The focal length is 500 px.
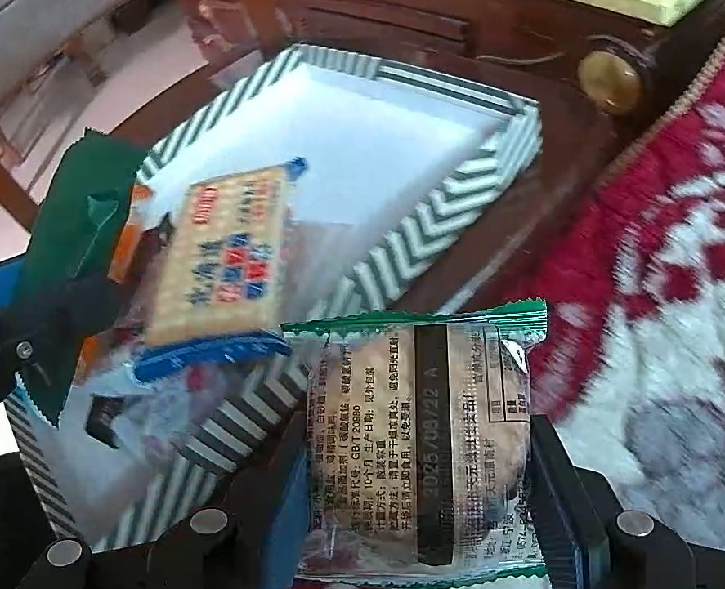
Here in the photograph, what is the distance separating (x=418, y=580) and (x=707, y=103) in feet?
1.25

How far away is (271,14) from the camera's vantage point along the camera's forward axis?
1.538 ft

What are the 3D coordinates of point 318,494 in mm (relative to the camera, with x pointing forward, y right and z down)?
(107, -11, 45)

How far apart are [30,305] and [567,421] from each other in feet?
0.67

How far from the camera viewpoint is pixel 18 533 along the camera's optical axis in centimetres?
19.9

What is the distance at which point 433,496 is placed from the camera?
0.10 meters

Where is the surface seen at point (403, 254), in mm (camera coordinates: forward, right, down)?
(230, 19, -18)

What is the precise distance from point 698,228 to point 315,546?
25.3 cm

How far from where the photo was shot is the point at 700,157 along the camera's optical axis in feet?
0.87

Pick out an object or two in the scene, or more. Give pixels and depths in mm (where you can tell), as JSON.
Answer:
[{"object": "clear biscuit packet", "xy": [418, 437]}, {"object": "yellow cracker pack", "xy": [221, 274], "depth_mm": 208}]

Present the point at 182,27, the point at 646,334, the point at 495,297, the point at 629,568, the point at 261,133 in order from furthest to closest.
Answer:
the point at 182,27 > the point at 261,133 > the point at 495,297 > the point at 646,334 > the point at 629,568

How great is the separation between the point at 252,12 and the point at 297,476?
0.50 metres

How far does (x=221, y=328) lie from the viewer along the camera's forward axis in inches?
7.46

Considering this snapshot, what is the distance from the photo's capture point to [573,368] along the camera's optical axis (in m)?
0.21

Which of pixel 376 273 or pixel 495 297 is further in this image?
pixel 495 297

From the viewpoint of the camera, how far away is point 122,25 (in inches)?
79.38

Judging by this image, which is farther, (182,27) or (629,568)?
(182,27)

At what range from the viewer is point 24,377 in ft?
0.48
